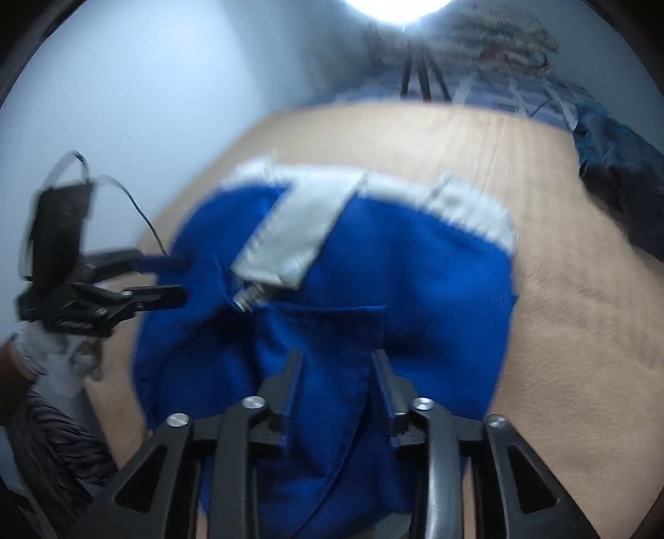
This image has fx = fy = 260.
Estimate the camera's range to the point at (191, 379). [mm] The depth is 158 millimeters.
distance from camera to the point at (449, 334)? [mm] 122 millimeters.
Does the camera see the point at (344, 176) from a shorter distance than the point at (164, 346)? No.
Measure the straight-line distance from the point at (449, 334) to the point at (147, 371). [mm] 225 millimeters
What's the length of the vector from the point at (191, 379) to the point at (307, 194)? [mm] 174 millimeters
